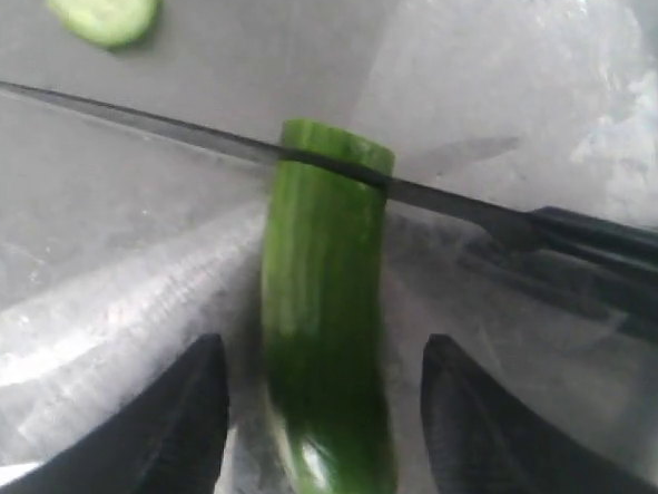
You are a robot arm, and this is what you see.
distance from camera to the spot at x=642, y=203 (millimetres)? 153 mm
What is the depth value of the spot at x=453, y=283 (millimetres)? 138 mm
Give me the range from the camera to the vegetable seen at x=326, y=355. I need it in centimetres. 10.8 cm
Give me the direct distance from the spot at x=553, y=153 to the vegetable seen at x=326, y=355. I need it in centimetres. 8.5 cm
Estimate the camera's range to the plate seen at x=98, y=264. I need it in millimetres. 118 mm
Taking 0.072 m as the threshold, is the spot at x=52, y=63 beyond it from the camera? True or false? true
